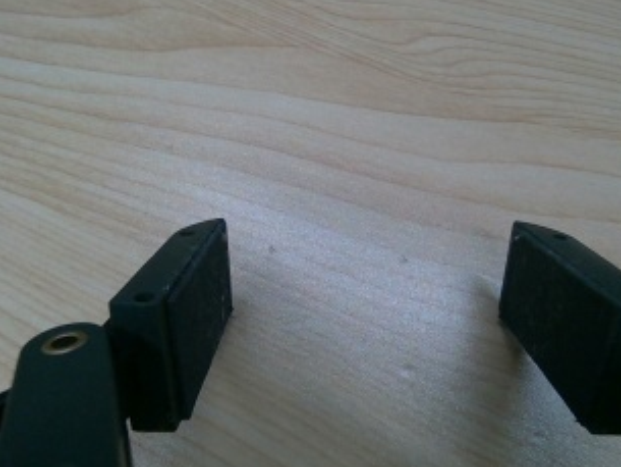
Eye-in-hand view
The surface at (349,251) and the surface at (514,88): distance? Round it. 8 centimeters
From the surface at (479,82), how far is the surface at (312,398)? Round it. 11 centimeters
Compared to the surface at (312,398), how much farther from the lens is the surface at (455,41)? Round it. 5 centimeters
Is the surface at (546,337) nearer to the camera than the surface at (39,215), or the other way round? the surface at (546,337)
Tell me which of the surface at (514,88) and the surface at (349,251) is more distant from the lens. the surface at (514,88)
Looking at this photo, what's the depth of the surface at (479,82)? Round it. 14 centimeters
what's the real distance the surface at (546,337) to the surface at (39,215)
Round it. 12 centimeters
